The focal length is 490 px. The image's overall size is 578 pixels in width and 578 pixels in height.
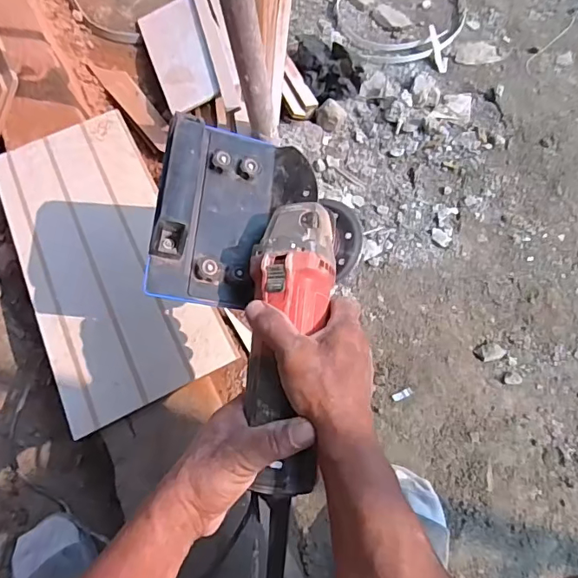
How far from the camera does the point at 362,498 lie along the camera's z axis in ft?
0.98

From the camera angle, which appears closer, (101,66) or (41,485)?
(41,485)

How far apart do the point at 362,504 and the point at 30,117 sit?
0.84 meters

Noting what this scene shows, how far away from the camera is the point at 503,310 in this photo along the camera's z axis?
0.75 m

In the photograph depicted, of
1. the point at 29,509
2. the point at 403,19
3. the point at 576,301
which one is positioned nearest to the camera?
the point at 29,509

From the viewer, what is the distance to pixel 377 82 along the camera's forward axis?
0.99 metres

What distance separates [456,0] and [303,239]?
94.6 cm

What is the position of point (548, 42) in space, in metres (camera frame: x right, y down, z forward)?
(0.532, -0.505, 0.988)

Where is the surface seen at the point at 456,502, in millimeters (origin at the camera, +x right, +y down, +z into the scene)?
(220, 280, 637)

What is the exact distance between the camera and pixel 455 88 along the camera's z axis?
0.96m

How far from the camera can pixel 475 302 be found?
29.97 inches

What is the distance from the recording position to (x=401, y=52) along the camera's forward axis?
1013 mm

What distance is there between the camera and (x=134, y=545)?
0.32 metres

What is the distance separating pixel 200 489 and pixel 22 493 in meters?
0.47

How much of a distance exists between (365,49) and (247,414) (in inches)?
35.96

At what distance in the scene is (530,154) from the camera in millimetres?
888

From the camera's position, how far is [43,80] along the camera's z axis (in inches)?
34.55

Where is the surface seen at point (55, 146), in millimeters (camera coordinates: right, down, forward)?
(-382, -233, 791)

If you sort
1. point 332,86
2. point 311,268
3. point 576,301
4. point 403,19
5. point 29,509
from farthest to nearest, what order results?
point 403,19
point 332,86
point 576,301
point 29,509
point 311,268

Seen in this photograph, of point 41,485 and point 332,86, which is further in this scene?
point 332,86

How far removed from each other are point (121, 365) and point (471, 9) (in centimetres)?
101.1

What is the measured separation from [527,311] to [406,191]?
0.931 feet

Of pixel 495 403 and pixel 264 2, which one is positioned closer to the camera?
pixel 495 403
